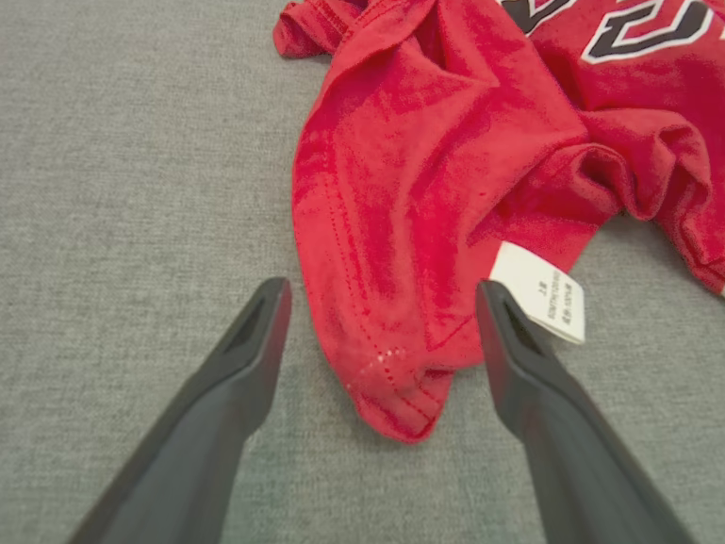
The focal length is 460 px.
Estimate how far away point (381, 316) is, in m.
0.121
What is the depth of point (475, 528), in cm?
11.3
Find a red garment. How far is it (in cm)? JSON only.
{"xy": [555, 93], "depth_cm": 17.0}
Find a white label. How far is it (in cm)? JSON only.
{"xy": [547, 294], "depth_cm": 14.1}
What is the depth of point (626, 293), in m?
0.159
